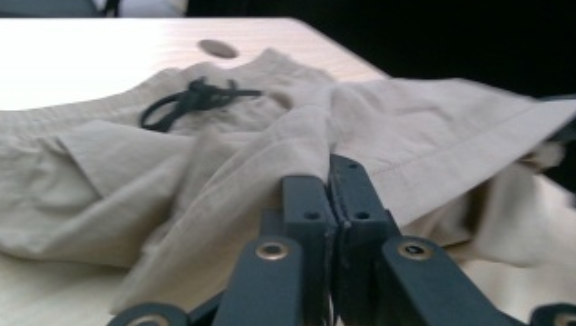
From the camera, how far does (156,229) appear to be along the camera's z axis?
207mm

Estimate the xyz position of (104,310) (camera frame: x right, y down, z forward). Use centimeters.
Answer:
(-9.2, 7.4, 19.5)

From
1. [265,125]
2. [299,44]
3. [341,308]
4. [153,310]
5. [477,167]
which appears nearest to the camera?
[153,310]

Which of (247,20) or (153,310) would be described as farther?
(247,20)

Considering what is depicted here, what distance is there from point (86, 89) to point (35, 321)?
21.0 cm

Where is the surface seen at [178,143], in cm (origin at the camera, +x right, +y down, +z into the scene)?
(-6.5, -1.1, 23.4)

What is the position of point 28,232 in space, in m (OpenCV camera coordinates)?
(-0.137, 0.037, 0.204)

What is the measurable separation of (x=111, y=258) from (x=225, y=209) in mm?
123

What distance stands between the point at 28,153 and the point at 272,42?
0.404m

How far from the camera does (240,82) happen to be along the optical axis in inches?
16.56

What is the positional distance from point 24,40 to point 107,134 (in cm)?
20.5

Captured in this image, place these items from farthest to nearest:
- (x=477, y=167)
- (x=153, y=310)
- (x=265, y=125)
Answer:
(x=265, y=125)
(x=477, y=167)
(x=153, y=310)

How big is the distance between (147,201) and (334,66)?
0.435 metres

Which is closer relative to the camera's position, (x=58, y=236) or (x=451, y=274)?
(x=451, y=274)

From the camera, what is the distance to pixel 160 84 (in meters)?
0.333

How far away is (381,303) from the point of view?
74 millimetres

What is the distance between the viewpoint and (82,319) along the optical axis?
187 millimetres

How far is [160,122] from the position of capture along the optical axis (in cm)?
28.3

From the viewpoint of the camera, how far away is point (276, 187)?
103 millimetres

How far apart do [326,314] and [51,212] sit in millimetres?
195

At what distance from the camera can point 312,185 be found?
0.093 meters

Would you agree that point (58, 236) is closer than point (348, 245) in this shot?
No

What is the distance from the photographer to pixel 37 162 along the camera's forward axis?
0.734 ft
